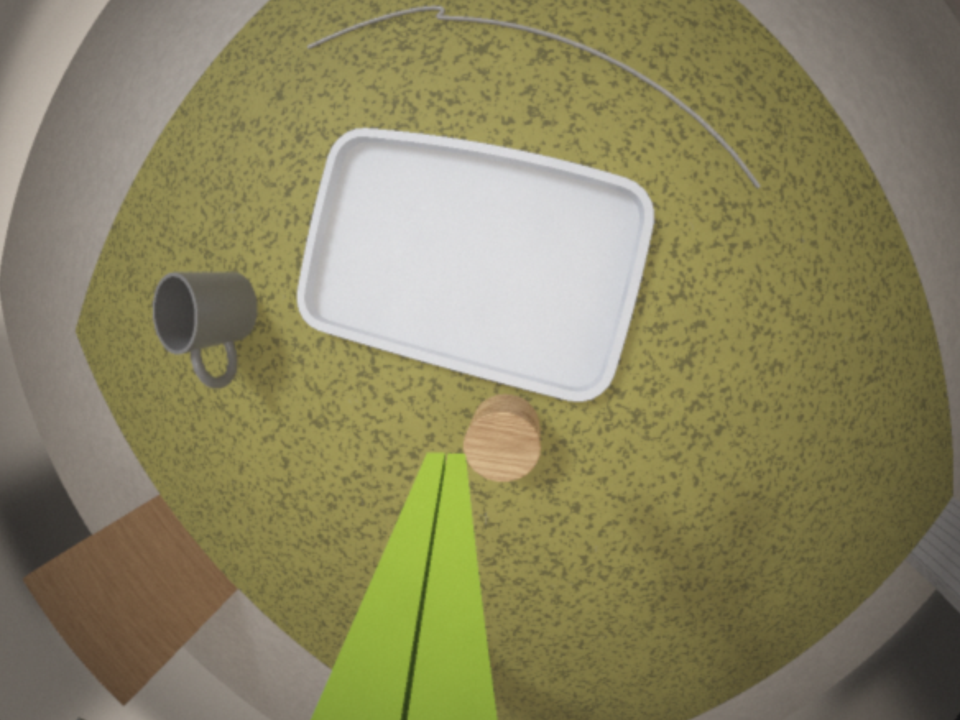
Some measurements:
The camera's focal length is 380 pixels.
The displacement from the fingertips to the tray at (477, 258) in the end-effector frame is 0.01 m to the right, 0.04 m up and 0.18 m forward.
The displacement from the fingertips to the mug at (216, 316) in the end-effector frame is 0.20 m to the left, 0.01 m up and 0.15 m forward.
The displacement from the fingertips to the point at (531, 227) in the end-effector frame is 0.05 m to the right, 0.06 m up and 0.18 m forward.
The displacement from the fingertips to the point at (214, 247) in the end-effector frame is 0.25 m to the left, 0.06 m up and 0.22 m forward.
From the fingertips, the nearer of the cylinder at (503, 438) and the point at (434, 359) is the cylinder at (503, 438).
